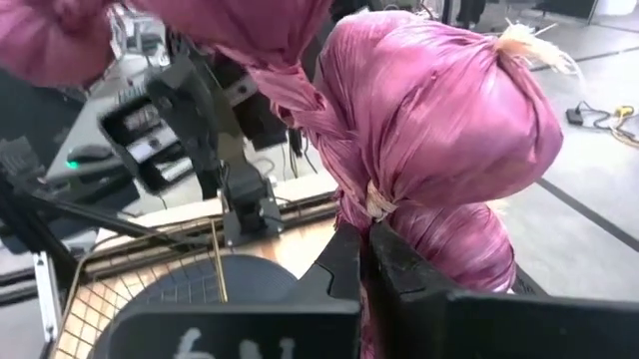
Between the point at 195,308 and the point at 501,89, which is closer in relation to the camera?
the point at 195,308

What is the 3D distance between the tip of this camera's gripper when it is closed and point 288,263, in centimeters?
56.5

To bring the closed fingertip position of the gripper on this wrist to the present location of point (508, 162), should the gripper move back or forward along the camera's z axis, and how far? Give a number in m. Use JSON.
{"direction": "back", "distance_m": 0.022}

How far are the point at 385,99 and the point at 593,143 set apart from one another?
3.11 m

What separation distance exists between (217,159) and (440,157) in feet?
0.45

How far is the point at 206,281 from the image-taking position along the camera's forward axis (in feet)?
2.04

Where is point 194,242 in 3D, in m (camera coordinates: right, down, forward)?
(-0.269, 0.130, 0.671)

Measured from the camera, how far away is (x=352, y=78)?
0.338 ft

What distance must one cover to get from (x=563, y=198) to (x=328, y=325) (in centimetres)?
244.5

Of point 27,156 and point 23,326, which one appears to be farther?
point 27,156

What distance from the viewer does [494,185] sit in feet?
0.30

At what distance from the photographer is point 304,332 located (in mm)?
34

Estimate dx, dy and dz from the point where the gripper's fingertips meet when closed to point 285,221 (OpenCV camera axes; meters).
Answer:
(-0.097, 0.075, 0.620)

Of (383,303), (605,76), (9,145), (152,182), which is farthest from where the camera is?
(605,76)

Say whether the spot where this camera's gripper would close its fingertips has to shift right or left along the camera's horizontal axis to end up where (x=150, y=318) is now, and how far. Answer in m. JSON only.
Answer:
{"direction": "left", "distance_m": 0.029}

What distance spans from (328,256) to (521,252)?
6.395 ft

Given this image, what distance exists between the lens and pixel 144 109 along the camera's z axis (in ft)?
0.67

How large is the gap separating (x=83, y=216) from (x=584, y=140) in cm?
312.0

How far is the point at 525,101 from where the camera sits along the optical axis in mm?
88

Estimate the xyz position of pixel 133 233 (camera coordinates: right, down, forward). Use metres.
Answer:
(-0.373, 0.105, 0.628)

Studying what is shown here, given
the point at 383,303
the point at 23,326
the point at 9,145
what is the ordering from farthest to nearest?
the point at 9,145
the point at 23,326
the point at 383,303

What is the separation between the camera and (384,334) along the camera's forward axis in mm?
69

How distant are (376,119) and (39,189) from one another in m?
0.67

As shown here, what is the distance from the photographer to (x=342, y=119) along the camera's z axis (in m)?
0.11

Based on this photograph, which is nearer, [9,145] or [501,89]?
[501,89]

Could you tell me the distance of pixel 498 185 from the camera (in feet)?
0.30

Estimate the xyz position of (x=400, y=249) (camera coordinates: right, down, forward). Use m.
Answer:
(0.020, 0.018, 0.082)
